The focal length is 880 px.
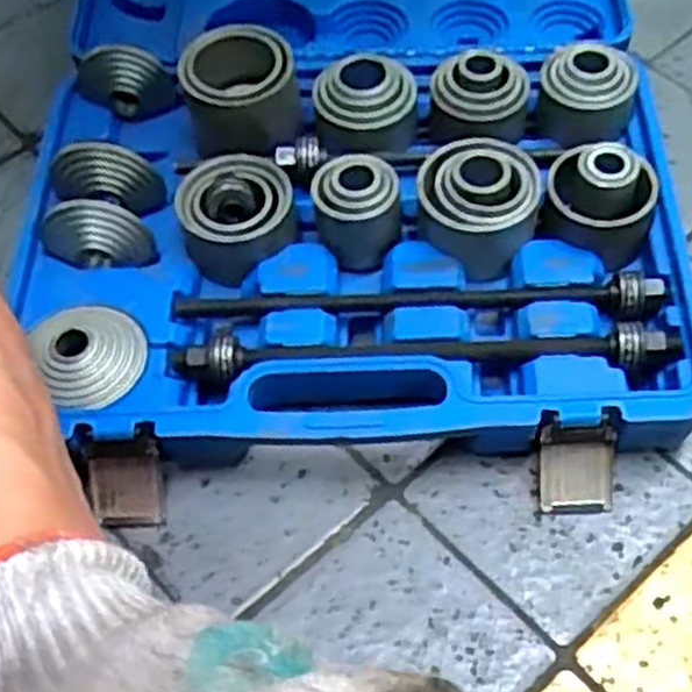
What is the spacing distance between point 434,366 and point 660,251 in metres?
0.196

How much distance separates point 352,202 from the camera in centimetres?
64.0

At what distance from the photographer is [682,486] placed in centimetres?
56.9

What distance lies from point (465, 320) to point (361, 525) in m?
0.165

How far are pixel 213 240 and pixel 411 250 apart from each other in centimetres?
14.3

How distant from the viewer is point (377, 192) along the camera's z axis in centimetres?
63.2

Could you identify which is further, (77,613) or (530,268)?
(530,268)

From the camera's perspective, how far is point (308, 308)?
0.630 metres

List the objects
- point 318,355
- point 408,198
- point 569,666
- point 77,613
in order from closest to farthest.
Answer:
point 77,613, point 569,666, point 318,355, point 408,198

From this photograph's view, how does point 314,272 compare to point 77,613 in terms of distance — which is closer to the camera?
point 77,613

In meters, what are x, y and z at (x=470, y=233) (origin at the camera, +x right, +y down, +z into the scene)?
(0.089, -0.077, 0.624)

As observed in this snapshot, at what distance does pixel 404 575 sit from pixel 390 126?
350mm

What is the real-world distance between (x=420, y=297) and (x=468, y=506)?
0.501 feet

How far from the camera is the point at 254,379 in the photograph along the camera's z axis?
1.922 feet

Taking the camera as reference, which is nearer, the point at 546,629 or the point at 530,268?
the point at 546,629

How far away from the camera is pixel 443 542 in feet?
1.847

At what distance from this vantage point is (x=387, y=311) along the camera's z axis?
2.056ft

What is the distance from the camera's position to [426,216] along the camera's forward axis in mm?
645

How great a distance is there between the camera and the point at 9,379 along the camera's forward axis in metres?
0.336

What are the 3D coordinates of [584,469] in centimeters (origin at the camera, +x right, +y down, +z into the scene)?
(15.7, 8.2, 56.2)

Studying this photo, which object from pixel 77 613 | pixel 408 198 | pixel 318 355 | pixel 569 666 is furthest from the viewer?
pixel 408 198

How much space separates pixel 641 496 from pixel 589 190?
0.219 meters

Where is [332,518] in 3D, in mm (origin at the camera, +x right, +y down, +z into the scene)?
(-9, 115, 576)
